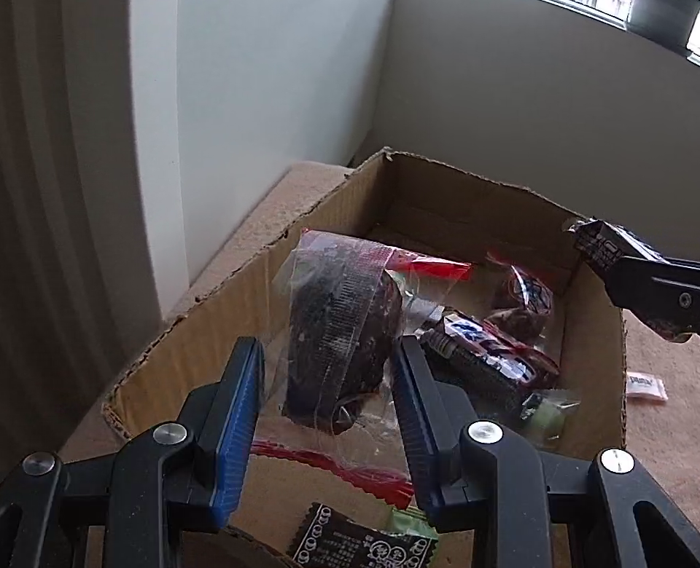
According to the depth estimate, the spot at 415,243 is 12.5 inches from the camera.
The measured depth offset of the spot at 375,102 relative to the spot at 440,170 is 18.5 inches.
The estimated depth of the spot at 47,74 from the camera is 6.0 inches.
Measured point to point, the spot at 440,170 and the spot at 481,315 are 4.0 inches apart.
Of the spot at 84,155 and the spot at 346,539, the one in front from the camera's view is the spot at 346,539.
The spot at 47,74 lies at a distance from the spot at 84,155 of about 1.7 inches.
